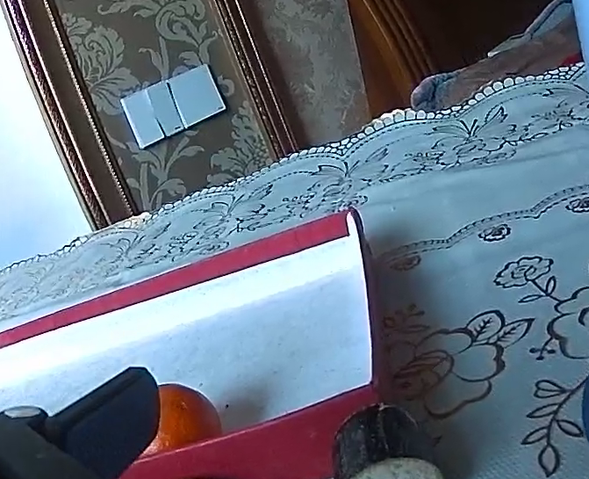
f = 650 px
Need depth of the spot at (247, 307) from the camera. In mm, please.
about 389 mm
What's the z-distance of the spot at (439, 202) from the camera in mm?
about 437 mm
Roughly how far is the spot at (444, 75) from the orange at (183, 418) in the actual scene in mm?
about 1139 mm
